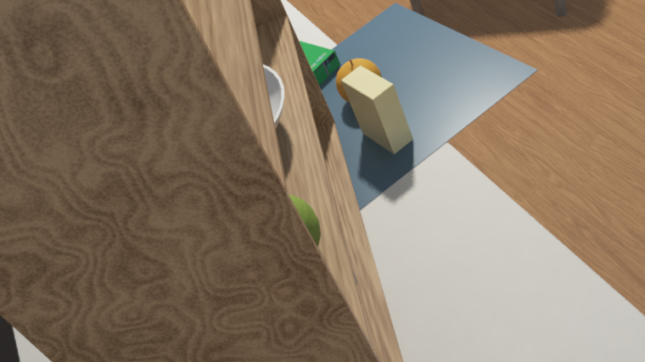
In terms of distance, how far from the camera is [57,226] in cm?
44.6

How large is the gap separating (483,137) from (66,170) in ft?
4.997

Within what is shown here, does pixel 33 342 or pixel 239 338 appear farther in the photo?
pixel 239 338

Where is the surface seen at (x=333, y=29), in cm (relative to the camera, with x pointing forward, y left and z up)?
(237.5, -3.2, 45.8)

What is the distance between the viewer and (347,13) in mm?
2405

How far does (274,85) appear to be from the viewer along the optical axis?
797 millimetres

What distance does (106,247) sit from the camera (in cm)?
46.3

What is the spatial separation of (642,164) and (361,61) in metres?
0.866

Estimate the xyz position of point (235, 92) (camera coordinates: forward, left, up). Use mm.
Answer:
(549, 61, 62)

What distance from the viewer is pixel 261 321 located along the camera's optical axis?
20.98 inches

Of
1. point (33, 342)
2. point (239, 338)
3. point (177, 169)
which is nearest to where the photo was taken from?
point (177, 169)

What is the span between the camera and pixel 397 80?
108.1 centimetres

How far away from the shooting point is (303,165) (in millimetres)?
745

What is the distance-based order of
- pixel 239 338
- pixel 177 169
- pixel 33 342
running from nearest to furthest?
pixel 177 169 < pixel 33 342 < pixel 239 338

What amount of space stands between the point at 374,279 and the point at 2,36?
1.834ft

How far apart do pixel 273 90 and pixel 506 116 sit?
1180 mm

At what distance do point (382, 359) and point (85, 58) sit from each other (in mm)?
499

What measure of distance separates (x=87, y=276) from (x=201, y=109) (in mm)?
143

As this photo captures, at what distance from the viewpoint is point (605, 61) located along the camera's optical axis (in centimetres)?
188.7

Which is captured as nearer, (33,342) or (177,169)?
(177,169)

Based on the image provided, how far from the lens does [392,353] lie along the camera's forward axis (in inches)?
30.74

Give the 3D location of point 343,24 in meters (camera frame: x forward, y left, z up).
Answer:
(2.375, -0.063, 0.474)
